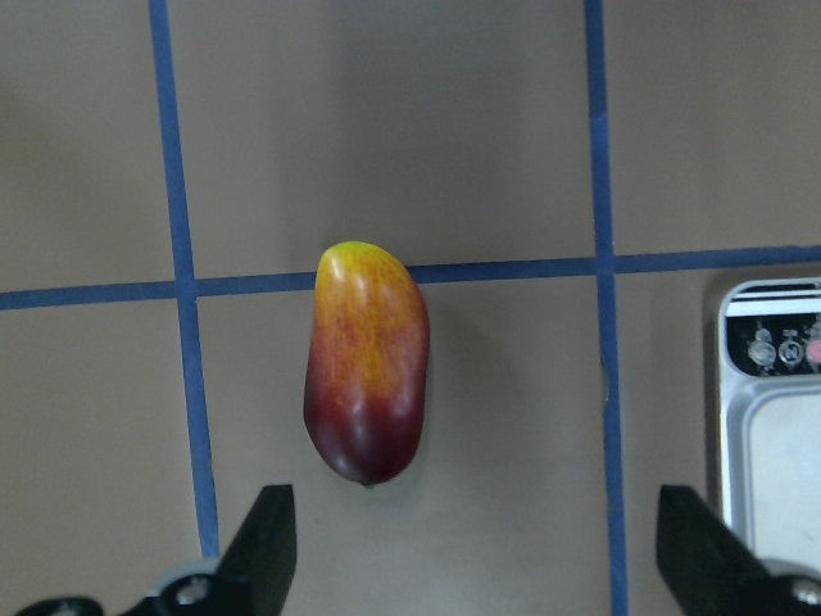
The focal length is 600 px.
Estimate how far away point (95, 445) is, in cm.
36.5
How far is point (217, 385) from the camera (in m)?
0.37
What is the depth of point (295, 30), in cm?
35.1
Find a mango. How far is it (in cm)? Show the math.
Pixel: (366, 372)
Endpoints: (358, 481), (376, 247)
Size in pixels = √((376 − 358)² + (481 − 247)²) = 235 px
Real size ≈ 12.6 cm
Depth = focal length × real size / size in pixels = 600 × 12.6 / 235 = 32.2 cm
